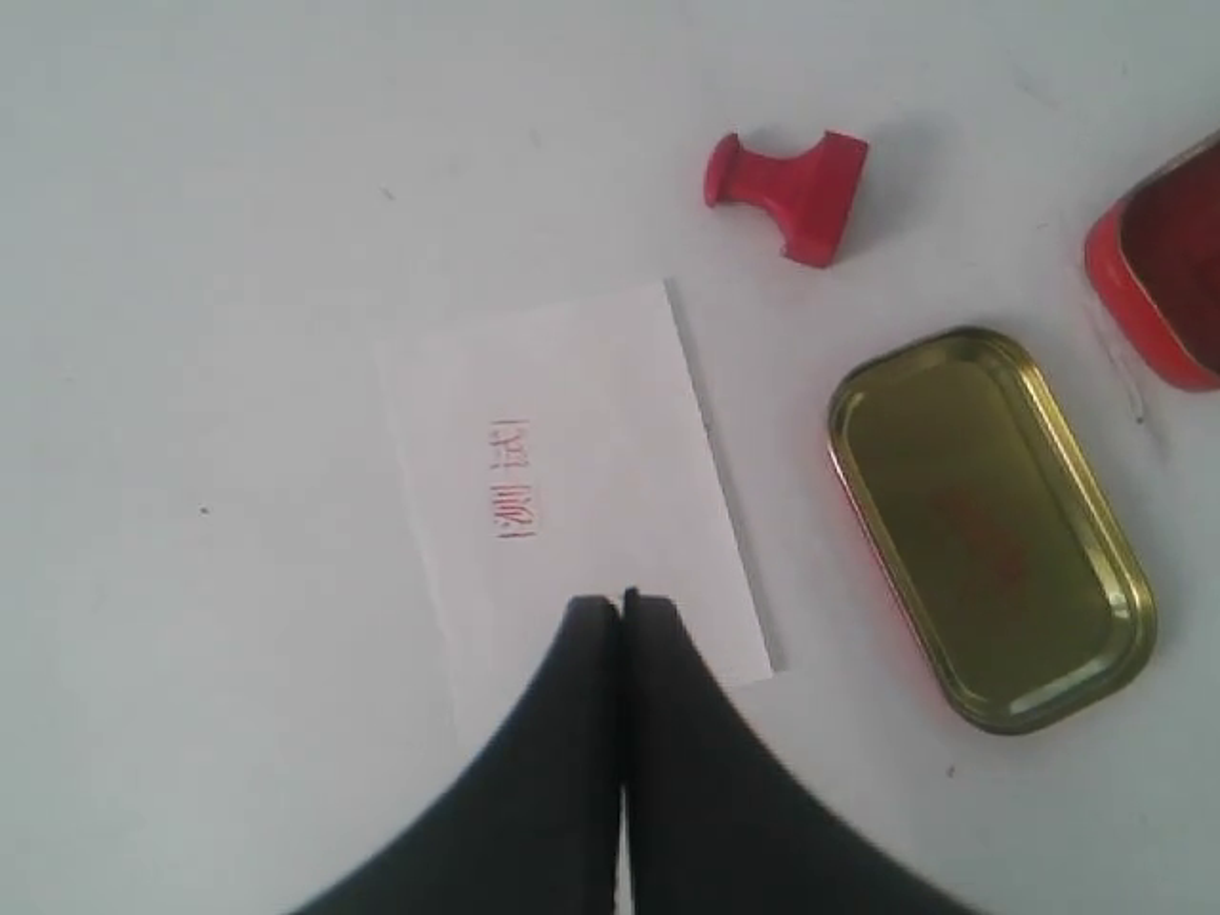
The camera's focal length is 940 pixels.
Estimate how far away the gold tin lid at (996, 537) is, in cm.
32.4
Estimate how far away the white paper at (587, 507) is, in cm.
32.4
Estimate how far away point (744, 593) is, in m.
0.325
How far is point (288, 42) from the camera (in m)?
0.348
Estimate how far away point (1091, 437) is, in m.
0.350
